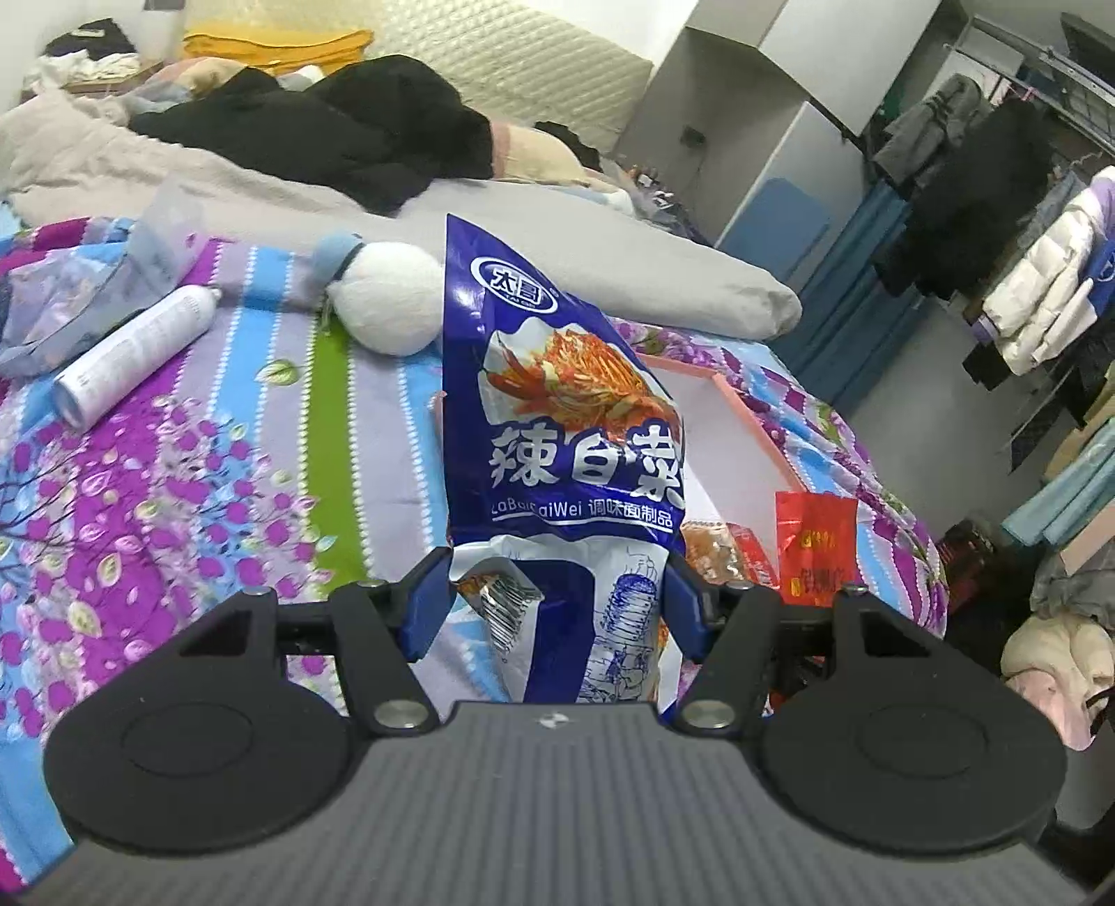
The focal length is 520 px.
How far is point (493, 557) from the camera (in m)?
0.14
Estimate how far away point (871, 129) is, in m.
1.74
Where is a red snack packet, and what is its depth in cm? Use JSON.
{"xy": [814, 523], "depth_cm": 20.6}
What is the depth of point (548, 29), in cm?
151.6
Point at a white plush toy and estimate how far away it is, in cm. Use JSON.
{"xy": [385, 290], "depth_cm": 52.7}
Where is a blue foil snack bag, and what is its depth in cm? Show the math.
Location: (563, 435)
Endpoints: (444, 459), (683, 459)
Apparent size = 683 - 444 = 239 px
Actual size: about 7.0 cm
Distance = focal length * actual size / apparent size = 520 * 7.0 / 239 = 15.2 cm
